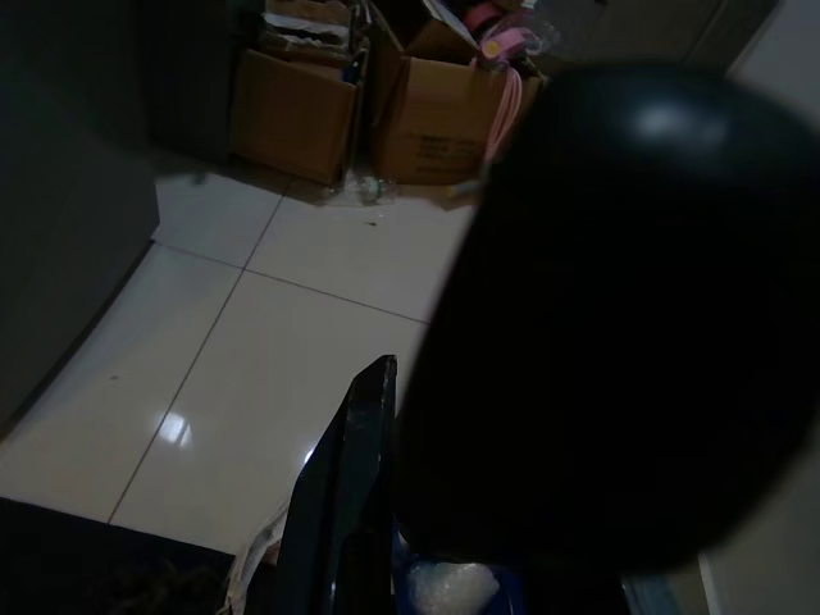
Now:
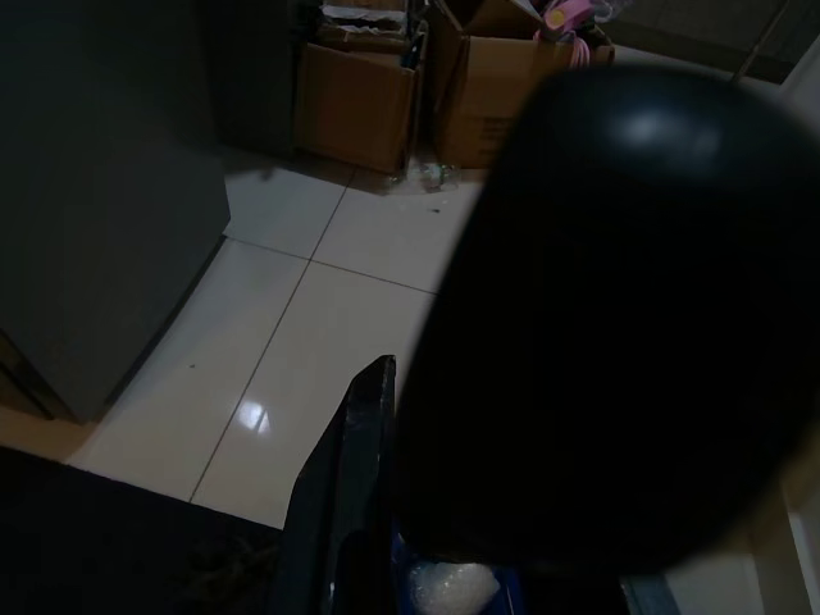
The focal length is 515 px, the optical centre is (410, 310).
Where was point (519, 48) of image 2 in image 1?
[457, 72]
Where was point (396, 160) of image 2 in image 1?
[334, 172]
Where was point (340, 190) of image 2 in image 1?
[276, 198]
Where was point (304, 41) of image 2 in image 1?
[244, 47]
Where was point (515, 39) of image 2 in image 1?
[454, 63]
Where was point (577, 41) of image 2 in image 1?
[510, 71]
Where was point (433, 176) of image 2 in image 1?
[370, 189]
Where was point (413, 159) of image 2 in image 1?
[350, 172]
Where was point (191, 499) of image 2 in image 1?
[110, 519]
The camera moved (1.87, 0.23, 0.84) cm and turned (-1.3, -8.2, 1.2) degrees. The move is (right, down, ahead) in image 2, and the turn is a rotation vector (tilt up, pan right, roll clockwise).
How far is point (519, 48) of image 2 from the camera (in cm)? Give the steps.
Same point in image 1: (457, 72)
Lens distortion: small
Without the rotation = (457, 72) rotated by (1.3, 8.2, -1.2) degrees = (528, 50)
Parallax in x = 528 - 519 = 9 px, too small to triangulate
Depth ≈ 104.9 cm
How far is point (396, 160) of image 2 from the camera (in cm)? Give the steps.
Same point in image 1: (334, 172)
Lens distortion: small
Without the rotation = (334, 172) rotated by (1.3, 8.2, -1.2) degrees = (405, 162)
Parallax in x = 405 - 396 = 9 px, too small to triangulate
Depth ≈ 115.2 cm
